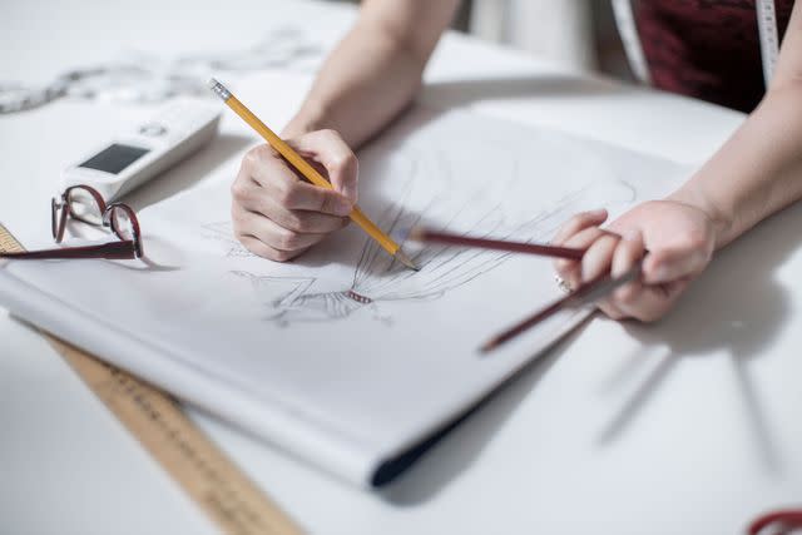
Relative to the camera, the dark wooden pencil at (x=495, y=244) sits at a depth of 554 millimetres.
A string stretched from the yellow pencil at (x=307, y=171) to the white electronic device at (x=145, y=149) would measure 185 millimetres.
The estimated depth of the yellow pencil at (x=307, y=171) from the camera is 680 millimetres.
